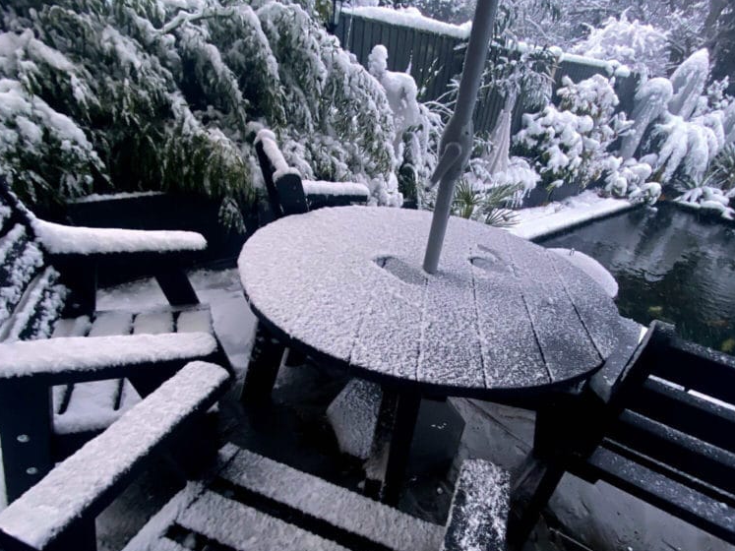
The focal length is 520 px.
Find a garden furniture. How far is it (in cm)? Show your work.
Pixel: (420, 316)
Opposite edges: (245, 289), (617, 340)
Apparent span = sqrt((617 - 245)^2 + (340 - 289)^2) = 375 px
Actual span: about 110.0 cm
Distance = focal length * actual span / apparent span = 520 * 110.0 / 375 = 152.5 cm
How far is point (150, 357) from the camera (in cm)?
137.4
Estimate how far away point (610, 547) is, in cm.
171.6
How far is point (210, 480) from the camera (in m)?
1.33
